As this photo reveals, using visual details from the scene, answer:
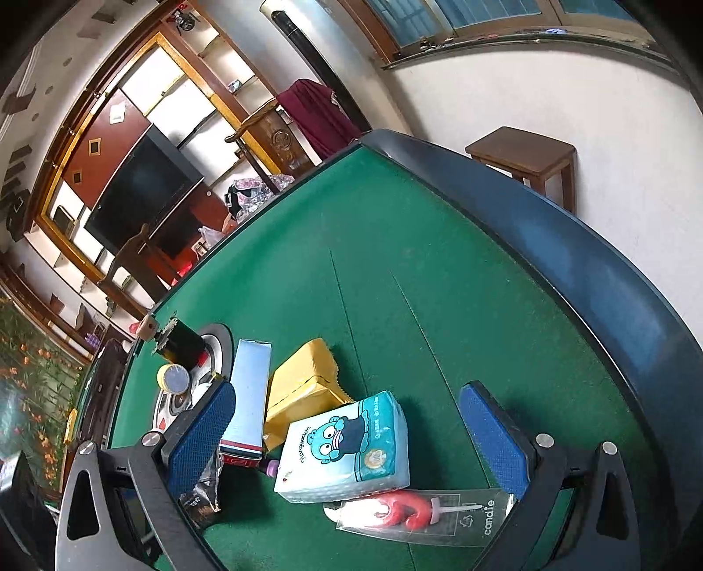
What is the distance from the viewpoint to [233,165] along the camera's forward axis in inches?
72.66

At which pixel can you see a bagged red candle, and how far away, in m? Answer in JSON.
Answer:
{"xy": [408, 514], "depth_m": 0.100}

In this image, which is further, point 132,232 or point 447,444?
point 132,232

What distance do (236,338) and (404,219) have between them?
9.34 inches

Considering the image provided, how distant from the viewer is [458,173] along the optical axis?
0.26 metres

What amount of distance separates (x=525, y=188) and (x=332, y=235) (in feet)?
0.75

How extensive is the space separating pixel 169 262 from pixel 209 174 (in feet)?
3.17

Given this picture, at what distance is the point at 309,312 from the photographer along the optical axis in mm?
260

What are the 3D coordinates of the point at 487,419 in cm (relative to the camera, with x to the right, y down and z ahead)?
(5.0, 4.1, 8.1)

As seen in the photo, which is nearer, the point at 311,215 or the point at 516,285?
the point at 516,285

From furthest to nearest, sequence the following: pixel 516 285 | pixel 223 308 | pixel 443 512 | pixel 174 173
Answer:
1. pixel 174 173
2. pixel 223 308
3. pixel 516 285
4. pixel 443 512

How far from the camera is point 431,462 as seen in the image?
124 mm

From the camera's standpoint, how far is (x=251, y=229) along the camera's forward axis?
0.54 m

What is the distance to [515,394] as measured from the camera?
120 mm

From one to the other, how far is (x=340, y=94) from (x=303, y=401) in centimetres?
179.6

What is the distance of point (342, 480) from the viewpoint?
0.11m

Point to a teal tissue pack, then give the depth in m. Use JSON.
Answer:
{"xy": [351, 448], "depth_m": 0.124}

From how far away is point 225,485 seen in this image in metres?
0.18

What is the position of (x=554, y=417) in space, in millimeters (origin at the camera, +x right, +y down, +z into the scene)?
(106, 59, 99)
